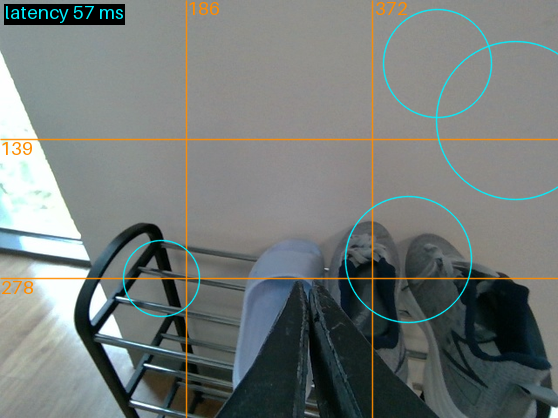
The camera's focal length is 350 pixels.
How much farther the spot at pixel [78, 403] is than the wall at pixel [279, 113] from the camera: 55.1 centimeters.
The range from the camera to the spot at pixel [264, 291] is 44.5 centimeters.
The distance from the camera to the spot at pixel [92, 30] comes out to 42.3 centimeters.
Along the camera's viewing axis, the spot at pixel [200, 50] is 41.0 centimeters out.
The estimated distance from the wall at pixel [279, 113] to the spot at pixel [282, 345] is 39.2 centimeters.
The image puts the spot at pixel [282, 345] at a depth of 7.1 centimeters.
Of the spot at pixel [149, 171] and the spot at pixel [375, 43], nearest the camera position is the spot at pixel [375, 43].
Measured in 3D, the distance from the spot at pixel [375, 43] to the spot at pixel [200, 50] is 20.1 centimeters.
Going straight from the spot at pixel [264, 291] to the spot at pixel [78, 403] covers 89.3 centimeters.
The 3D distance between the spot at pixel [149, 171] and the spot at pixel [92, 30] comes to 19.4 centimeters.
